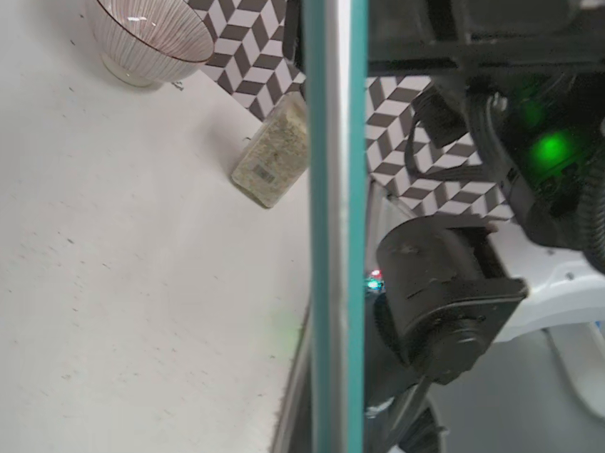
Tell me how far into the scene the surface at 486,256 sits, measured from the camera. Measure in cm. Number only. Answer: 30.0
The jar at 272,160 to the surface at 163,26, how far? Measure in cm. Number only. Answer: 16.5
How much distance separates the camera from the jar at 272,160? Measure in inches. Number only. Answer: 16.8
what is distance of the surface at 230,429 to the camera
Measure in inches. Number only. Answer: 11.7
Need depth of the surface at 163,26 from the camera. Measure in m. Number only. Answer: 0.446
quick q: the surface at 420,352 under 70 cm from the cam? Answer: yes
